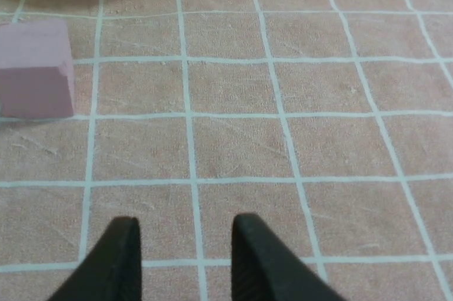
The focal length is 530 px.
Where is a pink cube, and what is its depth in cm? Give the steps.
Pixel: (30, 56)
Endpoints: (27, 23), (37, 118)
Span in pixels = √((37 − 27)² + (118 − 23)²) = 96 px
True span ≈ 4.7 cm
Depth = focal length × true span / span in pixels = 530 × 4.7 / 96 = 25.9 cm
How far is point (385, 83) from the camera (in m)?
0.285
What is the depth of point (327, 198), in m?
0.237
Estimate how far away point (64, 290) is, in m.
0.085
